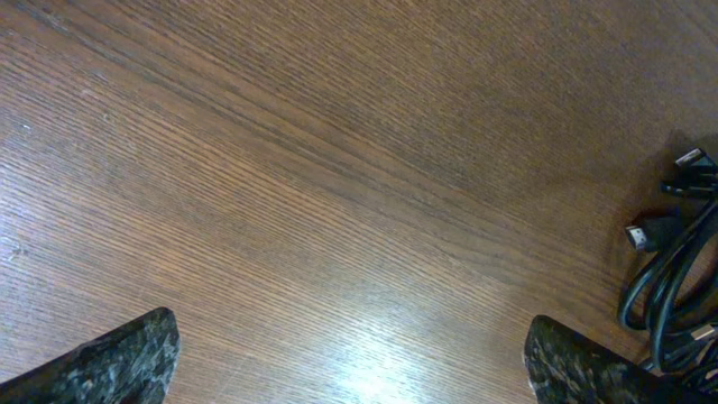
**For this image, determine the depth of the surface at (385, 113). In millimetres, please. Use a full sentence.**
Relative to the camera, the surface at (385, 113) sits at a depth of 183 millimetres.

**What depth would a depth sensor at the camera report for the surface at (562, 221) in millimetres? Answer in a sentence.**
The distance between the camera and the surface at (562, 221) comes out to 219 millimetres.

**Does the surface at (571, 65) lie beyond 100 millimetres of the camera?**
yes

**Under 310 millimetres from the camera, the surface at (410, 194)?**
yes

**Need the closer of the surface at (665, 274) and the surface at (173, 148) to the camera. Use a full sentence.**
Between the surface at (665, 274) and the surface at (173, 148), the one more in the foreground is the surface at (173, 148).

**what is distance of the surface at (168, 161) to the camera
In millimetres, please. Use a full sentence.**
From the viewpoint of this photo, the surface at (168, 161) is 169 millimetres away.

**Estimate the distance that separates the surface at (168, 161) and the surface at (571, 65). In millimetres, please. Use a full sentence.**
The Euclidean distance from the surface at (168, 161) to the surface at (571, 65) measures 212 millimetres.

